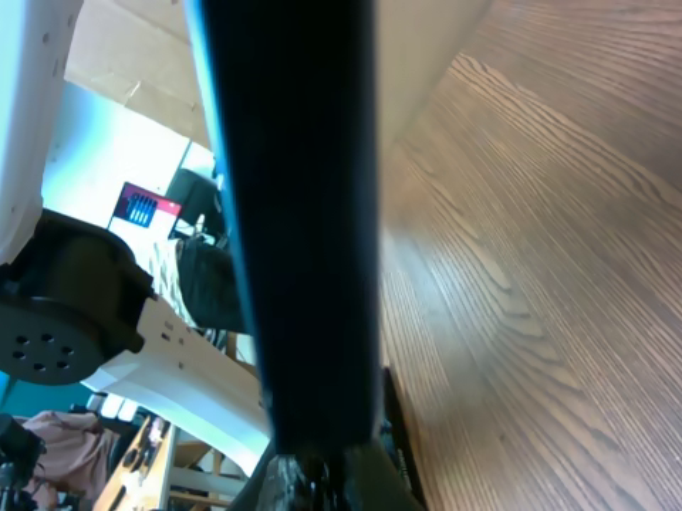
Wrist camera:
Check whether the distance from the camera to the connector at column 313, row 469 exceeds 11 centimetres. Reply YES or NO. NO
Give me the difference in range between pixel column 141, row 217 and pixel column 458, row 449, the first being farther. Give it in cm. Around 224 centimetres
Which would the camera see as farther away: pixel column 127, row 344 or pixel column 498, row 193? Pixel column 498, row 193
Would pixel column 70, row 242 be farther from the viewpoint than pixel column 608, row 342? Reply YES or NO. NO
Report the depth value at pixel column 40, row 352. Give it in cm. Around 27 centimetres
